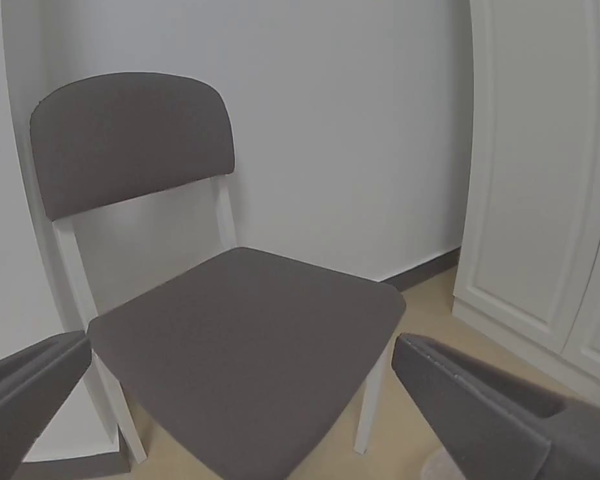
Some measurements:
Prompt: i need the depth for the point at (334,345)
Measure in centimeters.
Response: Approximately 44.5 cm.

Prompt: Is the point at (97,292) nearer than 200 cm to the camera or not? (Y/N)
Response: Y.

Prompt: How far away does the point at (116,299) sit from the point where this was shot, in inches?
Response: Roughly 29.9 in.

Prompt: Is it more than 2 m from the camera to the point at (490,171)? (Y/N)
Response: N.

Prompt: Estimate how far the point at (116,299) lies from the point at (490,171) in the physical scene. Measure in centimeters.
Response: Straight line: 105.6 cm.

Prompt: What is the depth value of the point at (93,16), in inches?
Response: About 19.7 in.

